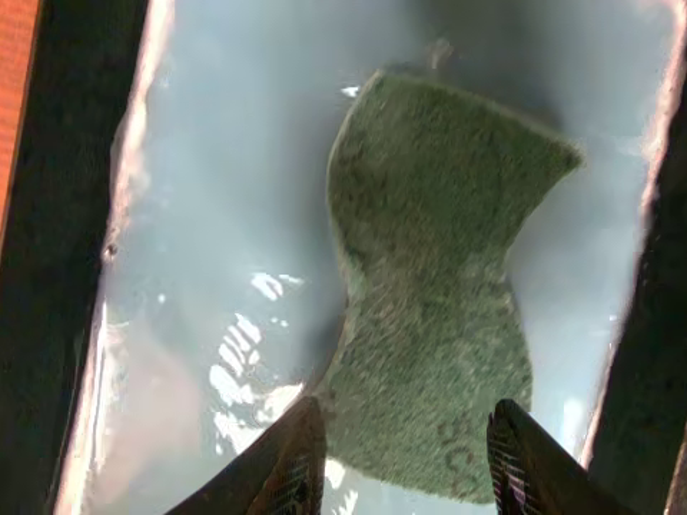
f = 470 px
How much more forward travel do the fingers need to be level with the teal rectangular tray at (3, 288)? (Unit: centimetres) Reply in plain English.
For the fingertips to be even with the teal rectangular tray at (3, 288), the arm must advance 2.5 centimetres.
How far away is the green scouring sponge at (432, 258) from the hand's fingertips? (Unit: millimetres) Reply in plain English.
The distance from the fingertips to the green scouring sponge at (432, 258) is 53 millimetres.
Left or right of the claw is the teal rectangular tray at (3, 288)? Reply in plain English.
To grasp the teal rectangular tray at (3, 288), the jaws have to slide left.
